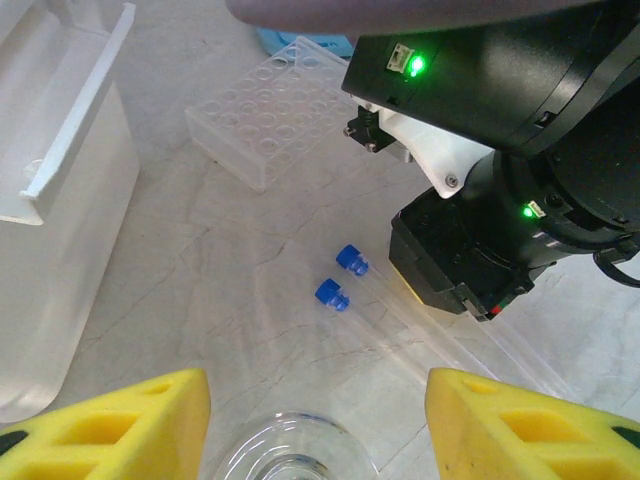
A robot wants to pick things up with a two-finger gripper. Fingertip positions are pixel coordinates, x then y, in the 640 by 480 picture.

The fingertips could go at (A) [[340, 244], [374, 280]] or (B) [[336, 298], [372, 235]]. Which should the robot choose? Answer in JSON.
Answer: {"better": "A", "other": "blocked"}

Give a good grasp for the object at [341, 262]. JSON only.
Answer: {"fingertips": [[302, 256], [397, 274]]}

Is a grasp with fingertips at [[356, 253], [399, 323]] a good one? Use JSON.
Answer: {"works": false, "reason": "misses"}

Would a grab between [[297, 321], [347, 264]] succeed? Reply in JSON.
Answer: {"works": false, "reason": "blocked"}

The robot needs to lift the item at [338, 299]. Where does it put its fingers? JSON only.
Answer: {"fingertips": [[300, 274], [367, 324]]}

